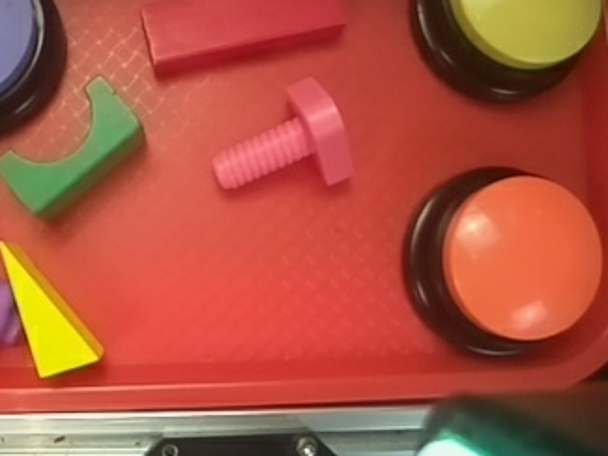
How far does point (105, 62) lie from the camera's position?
288 mm

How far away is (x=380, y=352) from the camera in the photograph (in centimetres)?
30.0

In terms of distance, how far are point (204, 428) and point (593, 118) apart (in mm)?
243

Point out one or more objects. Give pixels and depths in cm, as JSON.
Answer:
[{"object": "red tray", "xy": [182, 350], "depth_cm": 28.1}, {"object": "pink bolt", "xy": [287, 144], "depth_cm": 28.0}, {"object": "red block", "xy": [246, 21], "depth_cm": 29.0}, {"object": "orange button", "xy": [521, 260], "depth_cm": 28.1}]

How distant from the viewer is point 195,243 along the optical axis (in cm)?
28.7

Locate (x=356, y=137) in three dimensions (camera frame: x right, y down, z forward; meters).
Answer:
(0.025, -0.044, 0.309)

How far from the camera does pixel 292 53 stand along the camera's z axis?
307 millimetres

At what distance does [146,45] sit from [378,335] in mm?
177

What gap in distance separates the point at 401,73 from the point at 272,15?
70 mm

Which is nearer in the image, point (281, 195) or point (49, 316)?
point (49, 316)

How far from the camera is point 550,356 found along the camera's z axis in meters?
0.30

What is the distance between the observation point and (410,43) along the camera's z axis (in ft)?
1.05

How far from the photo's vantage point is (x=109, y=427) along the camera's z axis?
266 millimetres

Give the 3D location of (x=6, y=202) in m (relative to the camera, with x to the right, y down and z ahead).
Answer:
(-0.137, -0.013, 0.270)

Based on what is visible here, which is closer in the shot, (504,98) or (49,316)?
(49,316)

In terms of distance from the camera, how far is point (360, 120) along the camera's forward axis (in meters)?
0.31

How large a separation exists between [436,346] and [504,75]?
12.9 cm
